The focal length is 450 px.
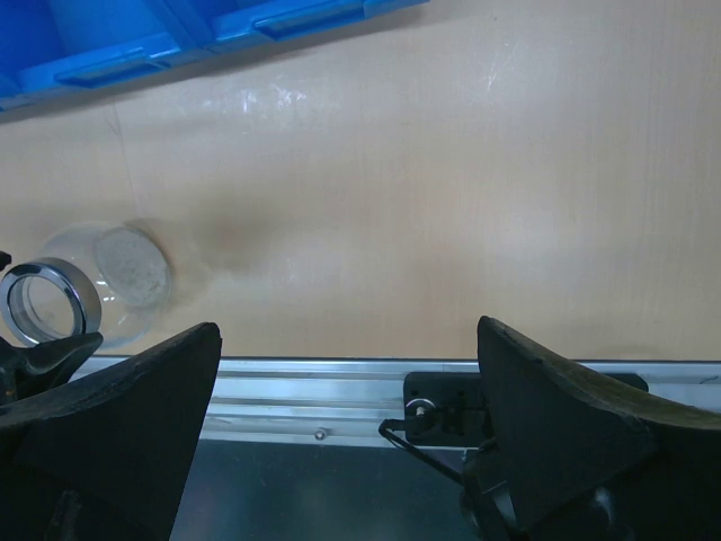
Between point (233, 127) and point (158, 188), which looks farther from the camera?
point (158, 188)

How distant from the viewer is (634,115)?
1.022 feet

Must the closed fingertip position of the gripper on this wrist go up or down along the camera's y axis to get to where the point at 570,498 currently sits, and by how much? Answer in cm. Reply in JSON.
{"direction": "down", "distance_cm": 2.1}

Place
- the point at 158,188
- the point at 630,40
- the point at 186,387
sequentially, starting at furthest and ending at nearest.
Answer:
the point at 158,188
the point at 630,40
the point at 186,387

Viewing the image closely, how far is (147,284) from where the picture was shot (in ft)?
1.30

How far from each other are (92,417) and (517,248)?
0.32 metres

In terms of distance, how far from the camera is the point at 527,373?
98 mm

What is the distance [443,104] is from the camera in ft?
1.08

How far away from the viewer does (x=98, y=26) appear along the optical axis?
34.4 centimetres

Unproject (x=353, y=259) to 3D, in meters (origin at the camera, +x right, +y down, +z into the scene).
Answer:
(-0.008, -0.012, 0.370)

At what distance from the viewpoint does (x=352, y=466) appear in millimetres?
425

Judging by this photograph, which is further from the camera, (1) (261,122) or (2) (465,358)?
(2) (465,358)

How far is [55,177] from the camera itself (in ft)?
1.28

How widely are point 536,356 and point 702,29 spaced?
0.32 metres

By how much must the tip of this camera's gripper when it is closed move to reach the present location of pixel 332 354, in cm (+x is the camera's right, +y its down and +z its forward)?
(-2.1, 5.3, 24.7)

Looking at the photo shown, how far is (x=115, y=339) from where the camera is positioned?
40.0 cm

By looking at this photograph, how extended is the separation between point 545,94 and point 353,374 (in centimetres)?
27.3

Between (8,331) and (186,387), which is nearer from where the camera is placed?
(186,387)

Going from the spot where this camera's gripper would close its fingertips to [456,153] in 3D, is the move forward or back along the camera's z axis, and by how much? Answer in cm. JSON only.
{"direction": "forward", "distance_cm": 18.7}

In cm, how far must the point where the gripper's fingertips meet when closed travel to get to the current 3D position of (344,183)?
22.4

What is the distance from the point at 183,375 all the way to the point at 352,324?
0.27 meters

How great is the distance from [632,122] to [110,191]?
16.50 inches

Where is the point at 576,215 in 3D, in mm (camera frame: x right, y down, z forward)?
(162, -44, 335)

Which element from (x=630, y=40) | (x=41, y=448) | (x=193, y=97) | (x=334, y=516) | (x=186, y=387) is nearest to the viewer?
(x=41, y=448)

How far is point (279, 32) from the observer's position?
0.29 m

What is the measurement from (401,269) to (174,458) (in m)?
0.27

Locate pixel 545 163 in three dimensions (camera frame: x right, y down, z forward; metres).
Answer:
(0.136, -0.081, 0.328)
